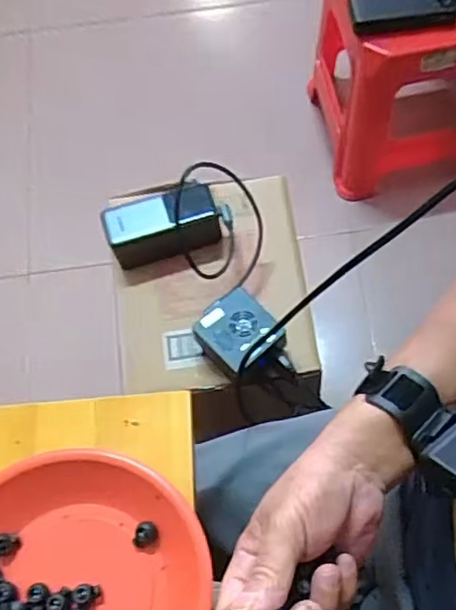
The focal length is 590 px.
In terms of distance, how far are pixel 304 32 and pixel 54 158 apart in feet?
2.620

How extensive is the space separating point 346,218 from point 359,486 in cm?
81.8

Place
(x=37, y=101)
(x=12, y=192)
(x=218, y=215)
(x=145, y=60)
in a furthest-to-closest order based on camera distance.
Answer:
1. (x=12, y=192)
2. (x=37, y=101)
3. (x=145, y=60)
4. (x=218, y=215)

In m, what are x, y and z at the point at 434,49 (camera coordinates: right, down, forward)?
(0.300, -0.349, 0.902)

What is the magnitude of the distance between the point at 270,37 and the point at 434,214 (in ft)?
1.950

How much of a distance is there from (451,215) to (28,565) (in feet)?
2.941

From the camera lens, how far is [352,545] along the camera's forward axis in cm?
33.7

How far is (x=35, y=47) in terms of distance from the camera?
4.917ft

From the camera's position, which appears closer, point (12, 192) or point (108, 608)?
point (108, 608)

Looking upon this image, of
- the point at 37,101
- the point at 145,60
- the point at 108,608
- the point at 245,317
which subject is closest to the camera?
the point at 108,608

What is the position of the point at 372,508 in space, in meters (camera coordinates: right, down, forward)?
(0.091, 0.127, 0.341)

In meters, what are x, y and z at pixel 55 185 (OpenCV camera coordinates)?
(-0.487, -0.317, 1.896)

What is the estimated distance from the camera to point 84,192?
178.7cm

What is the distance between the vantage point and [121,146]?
65.75 inches

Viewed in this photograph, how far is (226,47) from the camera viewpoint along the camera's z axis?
4.678ft

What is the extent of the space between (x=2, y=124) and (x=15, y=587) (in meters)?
1.517

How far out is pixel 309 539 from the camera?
311 millimetres

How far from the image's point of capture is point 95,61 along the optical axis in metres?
1.497

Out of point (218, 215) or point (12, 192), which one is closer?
point (218, 215)

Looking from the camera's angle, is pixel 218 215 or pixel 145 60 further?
pixel 145 60

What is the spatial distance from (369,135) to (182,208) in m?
0.439

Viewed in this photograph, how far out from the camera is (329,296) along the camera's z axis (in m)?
1.089

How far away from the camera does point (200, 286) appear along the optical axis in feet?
2.352
